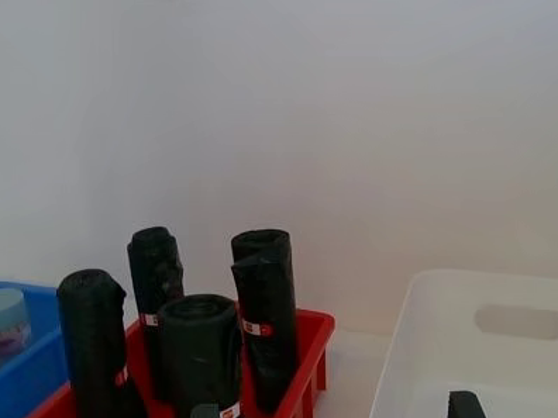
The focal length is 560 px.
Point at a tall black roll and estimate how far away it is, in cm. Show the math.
Pixel: (200, 327)
Opposite edges: (174, 403), (240, 392)
Apparent size = √((240 − 174)² + (403 − 392)²) = 67 px
True size ≈ 4.1 cm
Depth = focal length × true size ÷ apparent size = 560 × 4.1 ÷ 67 = 34.3 cm
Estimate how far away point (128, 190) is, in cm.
64.1
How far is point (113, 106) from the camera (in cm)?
60.6
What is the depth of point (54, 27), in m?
0.589
